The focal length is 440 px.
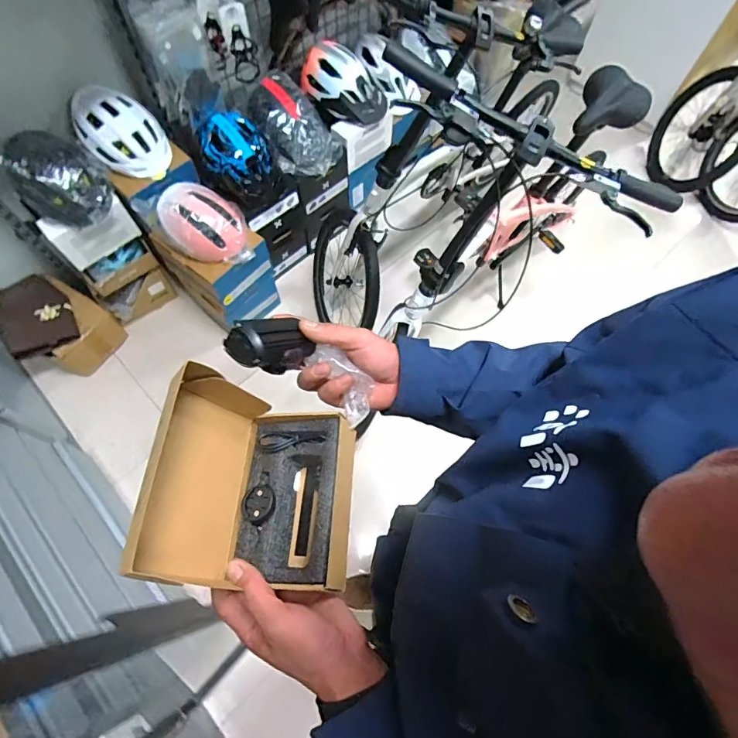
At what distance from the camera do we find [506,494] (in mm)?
294

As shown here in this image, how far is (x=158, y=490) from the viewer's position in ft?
1.168

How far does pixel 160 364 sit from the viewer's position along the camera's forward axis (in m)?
1.637

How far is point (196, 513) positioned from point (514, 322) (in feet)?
6.040

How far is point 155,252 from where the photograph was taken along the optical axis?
153.3 cm

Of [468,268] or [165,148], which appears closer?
[165,148]

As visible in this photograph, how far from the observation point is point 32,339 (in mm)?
1429

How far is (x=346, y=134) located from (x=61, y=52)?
2.852 feet

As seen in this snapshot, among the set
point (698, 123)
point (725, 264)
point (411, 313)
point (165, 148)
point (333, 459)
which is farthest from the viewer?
point (725, 264)

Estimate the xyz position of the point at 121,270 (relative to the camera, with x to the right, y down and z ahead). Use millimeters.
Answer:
(-830, -330, 1485)

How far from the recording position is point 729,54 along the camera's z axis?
6.311ft

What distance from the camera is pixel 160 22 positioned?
3.750 feet

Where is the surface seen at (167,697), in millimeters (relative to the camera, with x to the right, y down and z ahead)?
(-535, 871, 1177)

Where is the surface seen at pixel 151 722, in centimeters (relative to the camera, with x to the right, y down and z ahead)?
(-54.7, 88.7, 111.3)

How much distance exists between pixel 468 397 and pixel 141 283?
1.520 m

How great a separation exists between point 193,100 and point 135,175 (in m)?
0.276

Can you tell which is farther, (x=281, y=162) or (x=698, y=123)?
(x=698, y=123)

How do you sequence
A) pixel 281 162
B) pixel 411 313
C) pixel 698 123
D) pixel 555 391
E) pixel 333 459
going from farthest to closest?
pixel 698 123, pixel 281 162, pixel 411 313, pixel 333 459, pixel 555 391

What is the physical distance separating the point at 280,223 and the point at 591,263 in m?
1.249

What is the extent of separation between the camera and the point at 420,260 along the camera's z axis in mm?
1640

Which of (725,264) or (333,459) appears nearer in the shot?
(333,459)

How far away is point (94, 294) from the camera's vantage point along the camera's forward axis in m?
1.548

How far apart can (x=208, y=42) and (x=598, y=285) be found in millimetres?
1675
